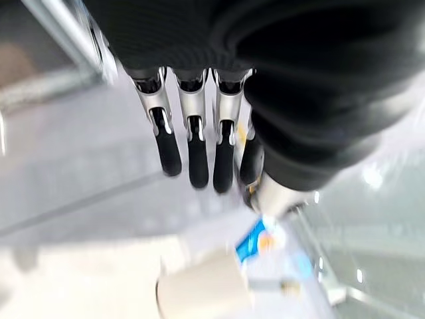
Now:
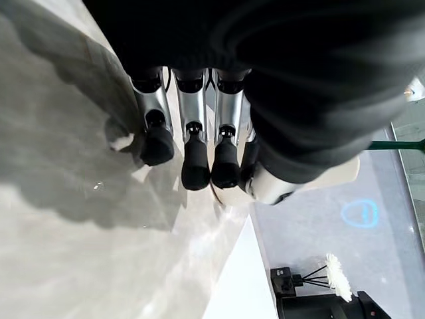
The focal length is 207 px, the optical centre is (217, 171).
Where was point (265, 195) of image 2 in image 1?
on the gripper
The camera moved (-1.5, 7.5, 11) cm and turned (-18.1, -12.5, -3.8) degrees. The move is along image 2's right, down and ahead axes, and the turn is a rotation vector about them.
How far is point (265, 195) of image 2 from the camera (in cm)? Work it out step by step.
In image 1: it moves with the camera, so can't triangulate
Depth ≈ 10.4 cm
